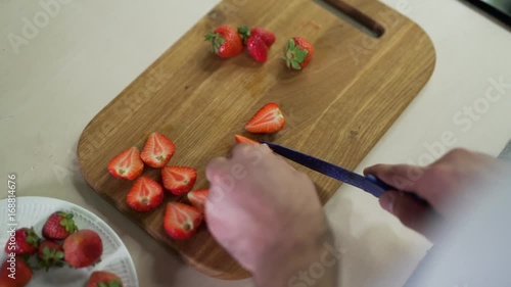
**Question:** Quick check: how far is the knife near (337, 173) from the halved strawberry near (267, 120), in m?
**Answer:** about 0.100 metres

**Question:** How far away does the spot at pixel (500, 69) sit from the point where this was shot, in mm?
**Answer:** about 924 millimetres

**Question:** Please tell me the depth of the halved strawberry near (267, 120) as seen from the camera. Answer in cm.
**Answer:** about 84.0 centimetres

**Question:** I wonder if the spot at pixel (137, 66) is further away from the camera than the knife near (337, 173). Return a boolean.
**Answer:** true

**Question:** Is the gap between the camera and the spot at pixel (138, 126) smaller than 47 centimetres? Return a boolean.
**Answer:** false

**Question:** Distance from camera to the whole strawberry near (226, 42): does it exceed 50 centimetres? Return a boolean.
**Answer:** true

